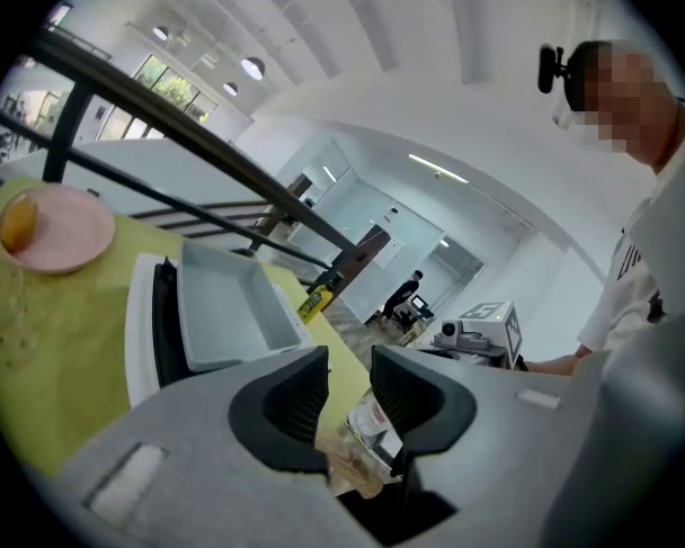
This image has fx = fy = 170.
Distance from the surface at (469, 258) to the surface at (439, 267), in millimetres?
1268 millimetres
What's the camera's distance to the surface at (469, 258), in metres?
4.629 metres
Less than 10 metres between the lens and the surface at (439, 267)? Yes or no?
Yes
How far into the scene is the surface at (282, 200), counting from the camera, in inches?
23.9 inches
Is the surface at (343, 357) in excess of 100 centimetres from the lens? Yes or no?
No
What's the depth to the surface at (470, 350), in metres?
0.146 metres
